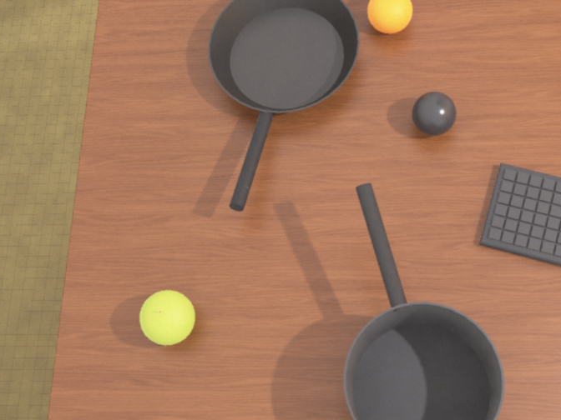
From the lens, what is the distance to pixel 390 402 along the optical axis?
1.118 metres

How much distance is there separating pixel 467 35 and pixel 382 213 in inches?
13.01

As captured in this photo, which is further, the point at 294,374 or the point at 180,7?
the point at 180,7

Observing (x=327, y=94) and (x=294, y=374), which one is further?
(x=327, y=94)

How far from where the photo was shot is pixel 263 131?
4.042ft

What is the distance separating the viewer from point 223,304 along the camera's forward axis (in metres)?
1.201

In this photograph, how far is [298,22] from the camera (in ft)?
4.398

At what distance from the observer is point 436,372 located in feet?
3.686

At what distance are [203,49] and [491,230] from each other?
0.554m

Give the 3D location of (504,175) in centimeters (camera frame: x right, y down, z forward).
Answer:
(33.0, -5.1, 119.1)

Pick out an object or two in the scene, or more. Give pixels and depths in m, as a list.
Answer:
- pan (280,62): 1.320 m
- ball (434,113): 1.189 m

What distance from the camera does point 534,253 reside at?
3.772 ft

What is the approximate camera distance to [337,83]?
4.158ft

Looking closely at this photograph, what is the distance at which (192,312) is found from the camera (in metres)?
1.159

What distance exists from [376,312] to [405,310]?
3.98 inches

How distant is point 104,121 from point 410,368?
623 millimetres

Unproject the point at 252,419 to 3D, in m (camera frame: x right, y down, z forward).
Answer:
(-0.039, 0.293, 1.140)
